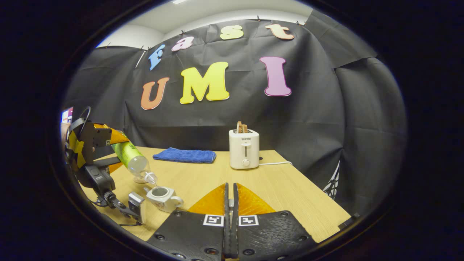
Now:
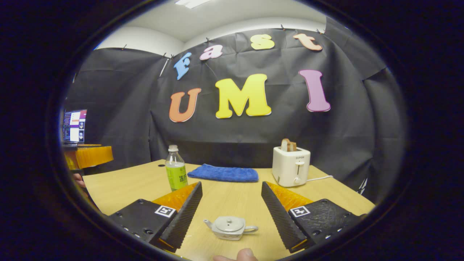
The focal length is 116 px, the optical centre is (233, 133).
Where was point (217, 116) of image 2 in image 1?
[181, 102]
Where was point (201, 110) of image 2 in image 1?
[167, 97]
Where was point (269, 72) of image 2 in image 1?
[232, 60]
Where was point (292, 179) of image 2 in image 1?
[240, 161]
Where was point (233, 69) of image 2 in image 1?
[199, 58]
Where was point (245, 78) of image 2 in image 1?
[208, 66]
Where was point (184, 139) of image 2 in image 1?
[152, 124]
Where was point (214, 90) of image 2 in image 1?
[179, 79]
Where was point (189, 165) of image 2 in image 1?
[156, 149]
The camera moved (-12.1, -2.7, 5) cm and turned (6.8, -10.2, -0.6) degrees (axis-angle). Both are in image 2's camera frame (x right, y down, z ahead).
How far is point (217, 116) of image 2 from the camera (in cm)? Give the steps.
Match in image 1: (181, 102)
Lens distortion: too large to triangulate
Estimated depth ≈ 75.3 cm
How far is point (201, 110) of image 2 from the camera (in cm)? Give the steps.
Match in image 1: (167, 97)
Lens distortion: too large to triangulate
Estimated depth ≈ 78.7 cm
